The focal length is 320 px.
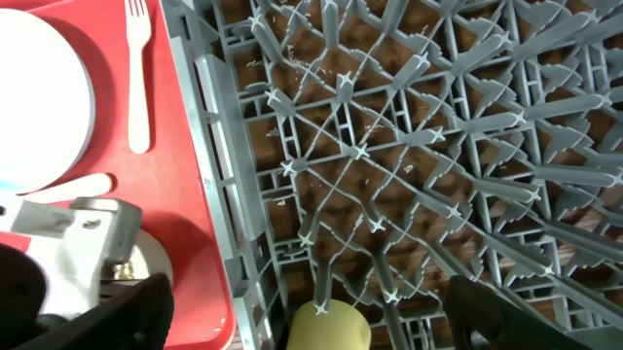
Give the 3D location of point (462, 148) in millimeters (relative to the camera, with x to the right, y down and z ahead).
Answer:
(142, -24, 290)

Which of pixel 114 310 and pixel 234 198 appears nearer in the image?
pixel 114 310

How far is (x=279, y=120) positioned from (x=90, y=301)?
0.655ft

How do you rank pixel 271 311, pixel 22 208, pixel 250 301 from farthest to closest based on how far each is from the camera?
pixel 271 311, pixel 250 301, pixel 22 208

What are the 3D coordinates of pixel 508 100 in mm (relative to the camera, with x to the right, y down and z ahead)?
(175, -64, 274)

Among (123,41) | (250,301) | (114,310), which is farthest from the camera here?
(123,41)

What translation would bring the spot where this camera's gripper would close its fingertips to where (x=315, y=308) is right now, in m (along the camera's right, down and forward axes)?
(0.006, 0.066, 0.140)

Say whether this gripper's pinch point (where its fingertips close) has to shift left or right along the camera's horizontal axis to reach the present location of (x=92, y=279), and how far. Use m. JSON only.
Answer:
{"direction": "left", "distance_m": 0.130}

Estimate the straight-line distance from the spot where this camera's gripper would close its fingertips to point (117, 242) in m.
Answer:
0.164

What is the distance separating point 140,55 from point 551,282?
44.8 centimetres

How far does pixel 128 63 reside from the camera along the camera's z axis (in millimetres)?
320

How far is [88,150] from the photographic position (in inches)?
13.05

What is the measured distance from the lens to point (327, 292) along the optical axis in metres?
0.255

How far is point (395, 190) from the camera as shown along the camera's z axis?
0.302 metres

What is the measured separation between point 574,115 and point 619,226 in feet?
0.344

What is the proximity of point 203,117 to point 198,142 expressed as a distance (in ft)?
0.063

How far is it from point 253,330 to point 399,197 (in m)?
0.173

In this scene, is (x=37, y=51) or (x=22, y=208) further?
(x=37, y=51)

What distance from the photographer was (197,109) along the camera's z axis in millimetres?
217

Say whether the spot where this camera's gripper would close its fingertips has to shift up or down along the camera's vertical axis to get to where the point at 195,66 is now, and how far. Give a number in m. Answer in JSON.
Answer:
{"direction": "up", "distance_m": 0.117}

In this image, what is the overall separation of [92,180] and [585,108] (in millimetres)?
430

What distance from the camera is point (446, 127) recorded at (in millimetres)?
287

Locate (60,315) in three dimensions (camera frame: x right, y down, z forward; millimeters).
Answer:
(-149, 85, 188)

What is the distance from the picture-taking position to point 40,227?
0.189 m

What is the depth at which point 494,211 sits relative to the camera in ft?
0.959

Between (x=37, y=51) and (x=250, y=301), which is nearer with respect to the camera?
(x=250, y=301)

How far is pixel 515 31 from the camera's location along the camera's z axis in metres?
0.268
